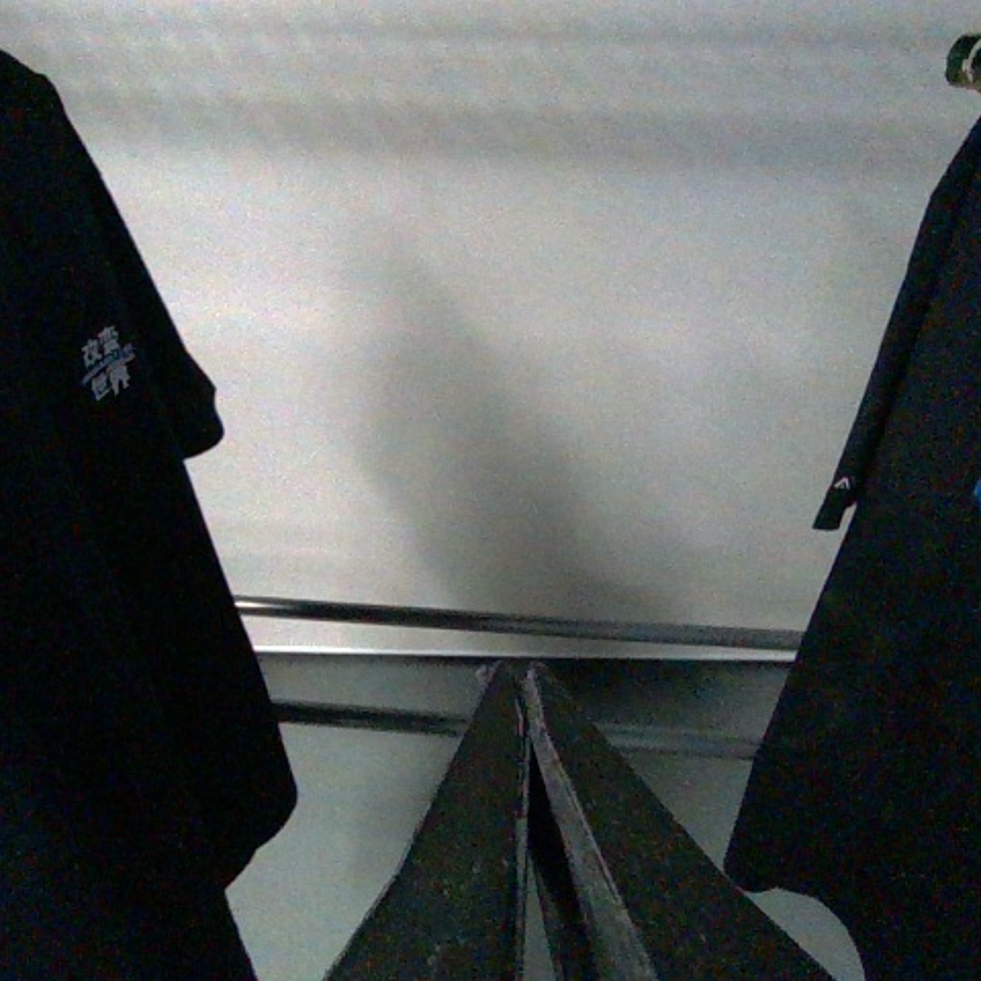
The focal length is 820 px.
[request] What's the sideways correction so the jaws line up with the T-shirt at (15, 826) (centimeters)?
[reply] About 16.5 cm left.
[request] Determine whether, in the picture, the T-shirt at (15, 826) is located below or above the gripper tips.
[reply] In the picture, the T-shirt at (15, 826) is below the gripper tips.
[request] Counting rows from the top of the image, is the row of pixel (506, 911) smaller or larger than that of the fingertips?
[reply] The row number is larger for pixel (506, 911).
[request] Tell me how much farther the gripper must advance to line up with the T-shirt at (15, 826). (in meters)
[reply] Approx. 0.125 m.
